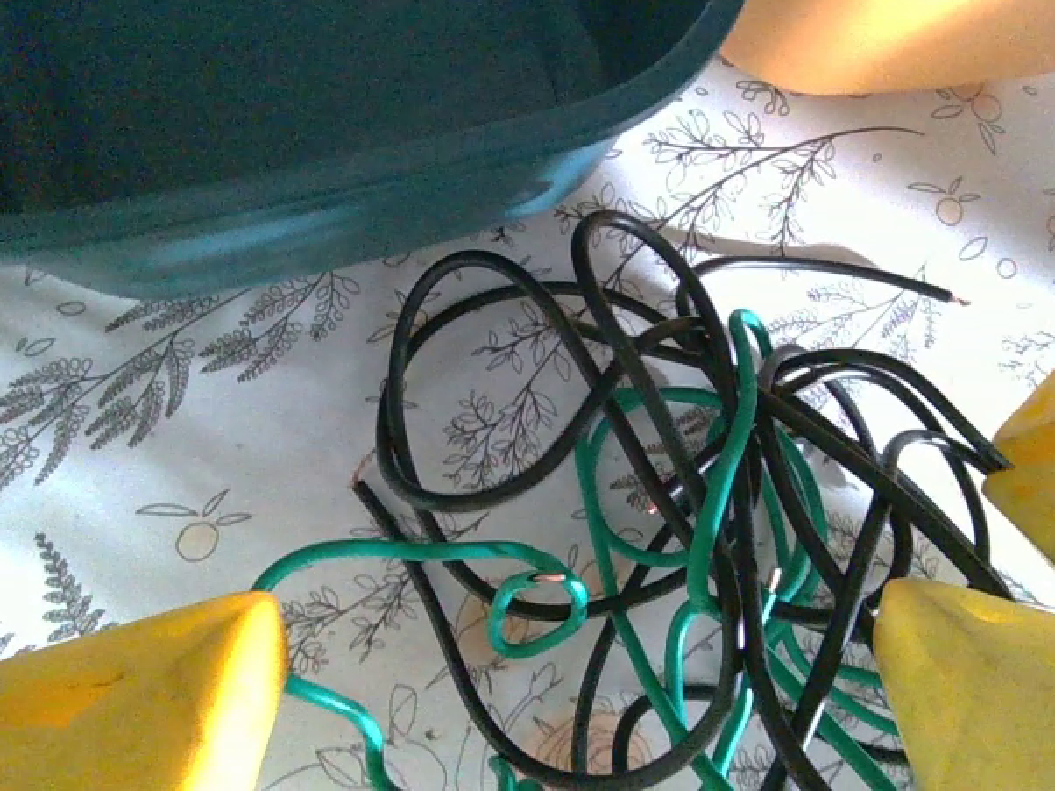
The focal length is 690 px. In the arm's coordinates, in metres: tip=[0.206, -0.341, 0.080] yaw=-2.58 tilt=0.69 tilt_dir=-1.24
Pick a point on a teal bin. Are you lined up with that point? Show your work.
Teal bin: at (228, 116)
Spot straight below the gripper: (535, 590)
Gap right in the image: about -0.071 m
Gap up in the image: about 0.106 m
Image right, in the arm's axes = (cos(yaw), sin(yaw)) = (cos(-2.58), sin(-2.58)) = (-0.846, -0.533)
Image up, in the arm's axes = (-sin(yaw), cos(yaw)) = (0.533, -0.846)
Move = gap right * image right + gap up * image up = -0.071 * (-0.846, -0.533) + 0.106 * (0.533, -0.846) = (0.117, -0.052) m
Target = tip + move = (0.206, -0.341) + (0.117, -0.052) = (0.323, -0.393) m
Distance to move = sqrt(0.117^2 + (-0.052)^2) = 0.128 m
Lined up (within 0.02 m)? 0.128 >= 0.02, so no
